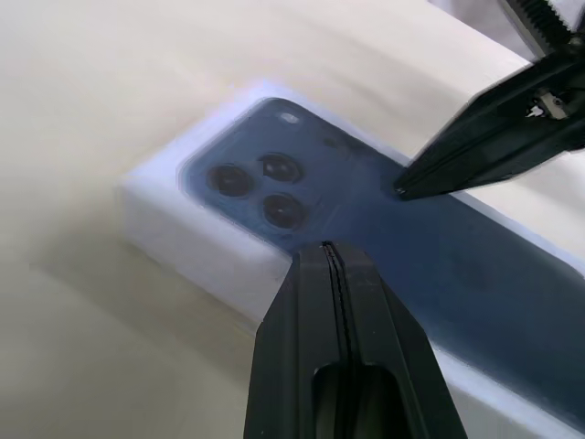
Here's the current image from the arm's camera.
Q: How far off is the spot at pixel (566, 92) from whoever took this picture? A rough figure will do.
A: Estimated at 12 cm.
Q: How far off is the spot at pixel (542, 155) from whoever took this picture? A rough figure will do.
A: Estimated at 12 cm.
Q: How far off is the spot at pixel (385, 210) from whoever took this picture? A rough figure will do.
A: Estimated at 13 cm.
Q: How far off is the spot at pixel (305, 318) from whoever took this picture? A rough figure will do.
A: Estimated at 6 cm.
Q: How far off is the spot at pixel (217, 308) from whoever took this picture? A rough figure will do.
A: Estimated at 11 cm.
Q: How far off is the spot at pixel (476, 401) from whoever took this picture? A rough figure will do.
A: Estimated at 9 cm.
